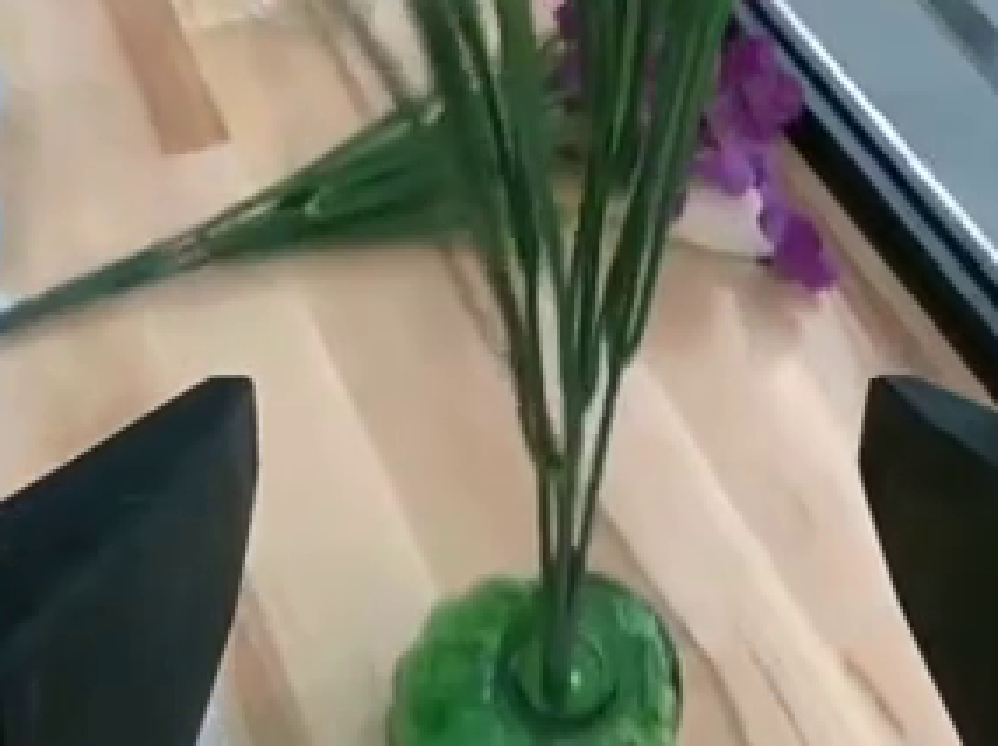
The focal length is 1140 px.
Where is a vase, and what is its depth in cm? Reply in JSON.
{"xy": [537, 726], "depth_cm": 22.0}
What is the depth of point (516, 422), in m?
0.332
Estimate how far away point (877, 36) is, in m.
1.749
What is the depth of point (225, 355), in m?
0.334
